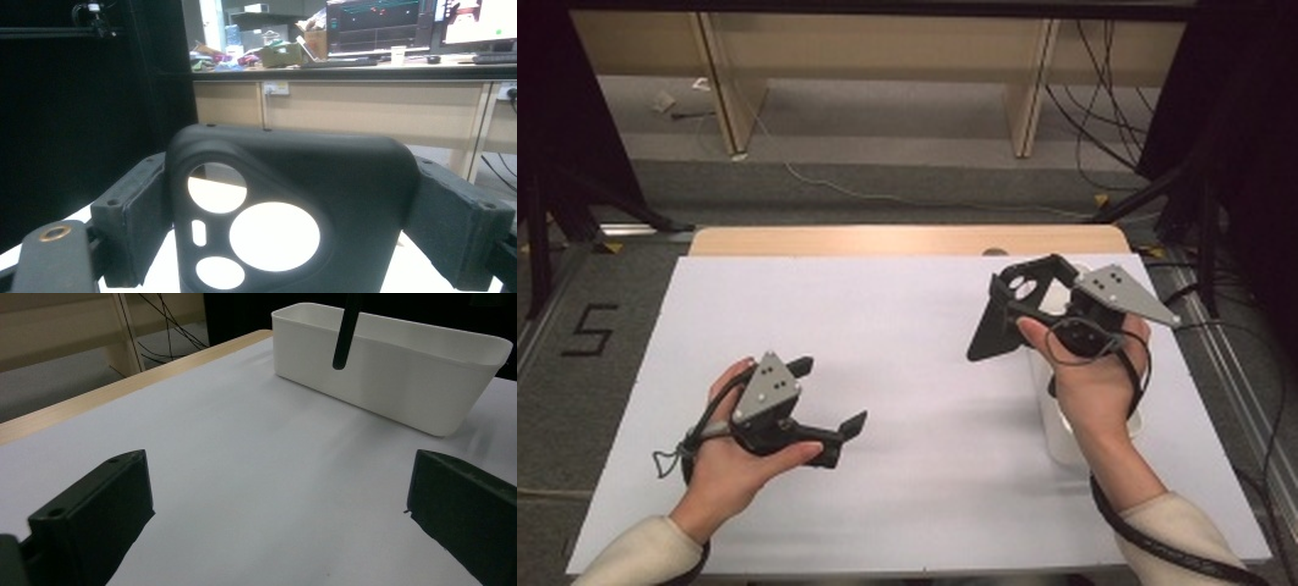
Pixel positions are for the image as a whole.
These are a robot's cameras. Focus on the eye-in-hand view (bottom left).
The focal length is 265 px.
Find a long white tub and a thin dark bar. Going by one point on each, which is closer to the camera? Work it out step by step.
Long white tub: pixel (390, 367), depth ≈ 30.1 cm
Thin dark bar: pixel (345, 329), depth ≈ 21.5 cm
Compare the depths: 21.5 < 30.1
Closer to the camera: thin dark bar
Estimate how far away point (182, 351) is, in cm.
187.3
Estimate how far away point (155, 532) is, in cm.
21.9
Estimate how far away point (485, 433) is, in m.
0.32
